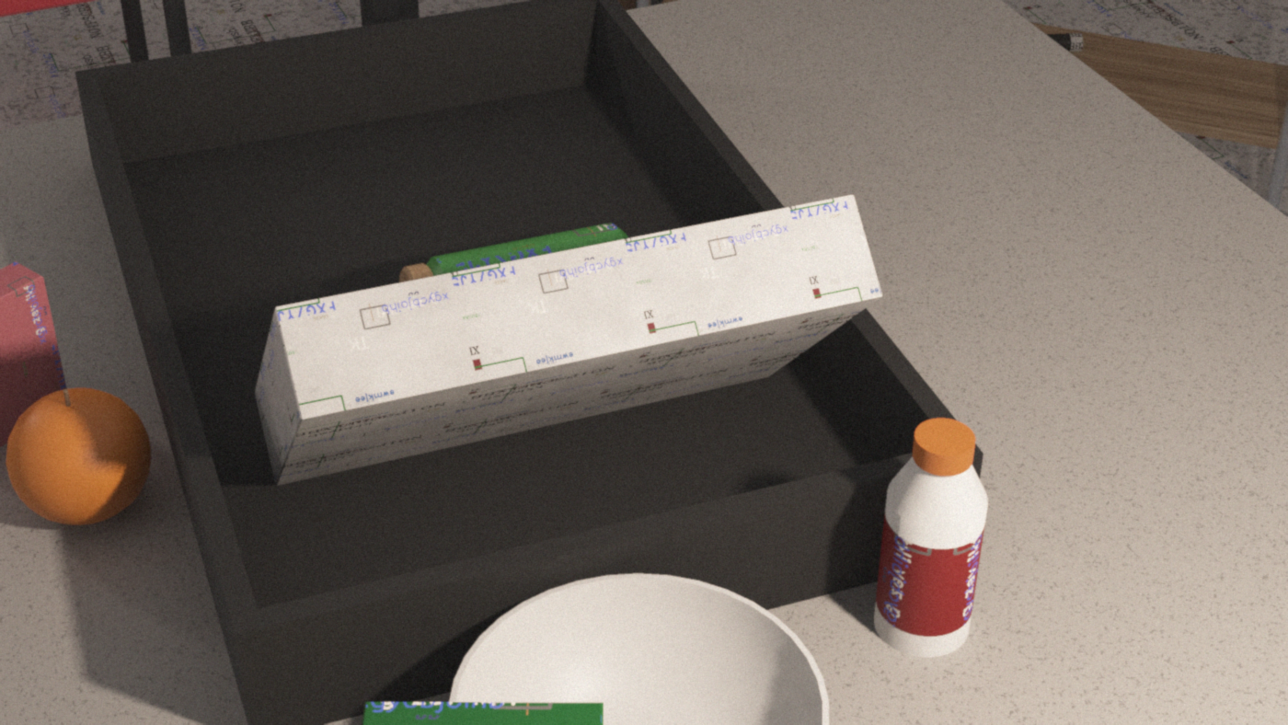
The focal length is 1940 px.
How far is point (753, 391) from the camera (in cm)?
119.7
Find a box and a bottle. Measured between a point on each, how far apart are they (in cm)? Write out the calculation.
Box: pixel (555, 337), depth ~ 97.2 cm
Bottle: pixel (931, 544), depth ~ 97.1 cm
Offset in the image plane ~ 21.5 cm
Depth offset = 97.2 - 97.1 = 0.1 cm
Distance = sqrt(offset in the image plane**2 + depth offset**2) = sqrt(21.5**2 + 0.1**2) = 21.5 cm
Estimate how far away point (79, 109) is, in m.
3.106
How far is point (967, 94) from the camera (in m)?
1.511
